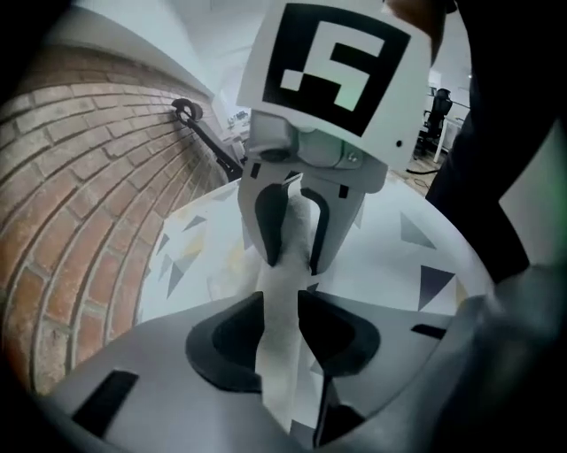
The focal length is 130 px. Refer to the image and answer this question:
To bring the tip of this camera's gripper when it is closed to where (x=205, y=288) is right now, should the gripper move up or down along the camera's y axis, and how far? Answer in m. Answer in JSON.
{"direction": "down", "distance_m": 0.042}

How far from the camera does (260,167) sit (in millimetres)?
117

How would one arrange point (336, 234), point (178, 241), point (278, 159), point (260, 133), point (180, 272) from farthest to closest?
point (178, 241)
point (180, 272)
point (336, 234)
point (278, 159)
point (260, 133)

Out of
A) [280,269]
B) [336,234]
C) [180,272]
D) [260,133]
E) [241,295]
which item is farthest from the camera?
[180,272]

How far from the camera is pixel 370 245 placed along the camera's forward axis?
0.514ft

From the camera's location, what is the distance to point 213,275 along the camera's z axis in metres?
0.193

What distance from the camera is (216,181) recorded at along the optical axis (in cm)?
93.4

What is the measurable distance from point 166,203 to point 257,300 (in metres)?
0.510

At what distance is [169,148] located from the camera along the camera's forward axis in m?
0.460

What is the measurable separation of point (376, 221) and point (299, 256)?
0.443ft

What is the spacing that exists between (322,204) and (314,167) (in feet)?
0.109

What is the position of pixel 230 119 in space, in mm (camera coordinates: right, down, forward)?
(-923, -2033, 2031)

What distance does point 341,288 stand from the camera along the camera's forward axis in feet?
0.447

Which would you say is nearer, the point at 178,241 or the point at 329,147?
the point at 329,147

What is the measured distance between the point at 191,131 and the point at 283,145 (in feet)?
3.641

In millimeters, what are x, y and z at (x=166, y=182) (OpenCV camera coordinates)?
(-433, -172, 409)

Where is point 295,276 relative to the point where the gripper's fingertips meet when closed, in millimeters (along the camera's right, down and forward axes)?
(8, -2, 23)

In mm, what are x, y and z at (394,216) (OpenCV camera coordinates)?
(180, -17, 171)

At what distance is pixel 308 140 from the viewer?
0.284ft

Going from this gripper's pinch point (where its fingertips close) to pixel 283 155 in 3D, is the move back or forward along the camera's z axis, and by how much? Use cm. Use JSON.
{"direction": "back", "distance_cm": 1.9}

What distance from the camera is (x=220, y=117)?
1.881m

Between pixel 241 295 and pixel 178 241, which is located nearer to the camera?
pixel 241 295

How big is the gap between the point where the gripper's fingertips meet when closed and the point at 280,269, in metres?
0.032

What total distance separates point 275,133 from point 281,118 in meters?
0.010

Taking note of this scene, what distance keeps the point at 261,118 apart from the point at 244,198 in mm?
76

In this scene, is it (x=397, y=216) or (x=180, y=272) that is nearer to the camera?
(x=397, y=216)

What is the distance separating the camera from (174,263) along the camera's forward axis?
0.232 m
